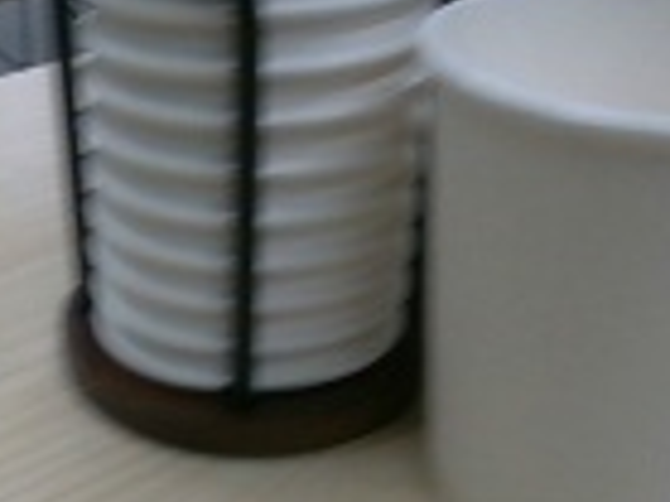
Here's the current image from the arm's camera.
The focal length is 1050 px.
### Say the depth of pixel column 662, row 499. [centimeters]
22.2 centimeters

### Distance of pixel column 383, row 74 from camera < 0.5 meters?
yes

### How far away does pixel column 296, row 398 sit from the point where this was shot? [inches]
10.4 inches

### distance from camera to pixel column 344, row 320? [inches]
10.4 inches

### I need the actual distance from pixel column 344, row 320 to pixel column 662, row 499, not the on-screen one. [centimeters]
8.0 centimeters

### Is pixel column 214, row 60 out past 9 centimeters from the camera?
yes

